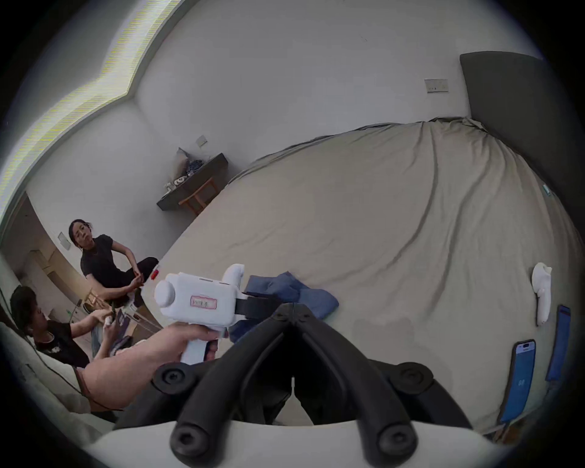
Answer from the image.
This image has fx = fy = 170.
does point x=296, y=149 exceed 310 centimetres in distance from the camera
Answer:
nope
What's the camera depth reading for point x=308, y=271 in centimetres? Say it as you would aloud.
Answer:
forty centimetres
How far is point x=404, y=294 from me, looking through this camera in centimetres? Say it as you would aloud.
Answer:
twenty-six centimetres
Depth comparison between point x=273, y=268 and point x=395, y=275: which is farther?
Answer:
point x=273, y=268
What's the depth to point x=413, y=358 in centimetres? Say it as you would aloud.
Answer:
eighteen centimetres
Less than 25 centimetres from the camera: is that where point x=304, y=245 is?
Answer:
nope
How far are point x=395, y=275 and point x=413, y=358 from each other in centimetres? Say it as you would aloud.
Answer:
sixteen centimetres
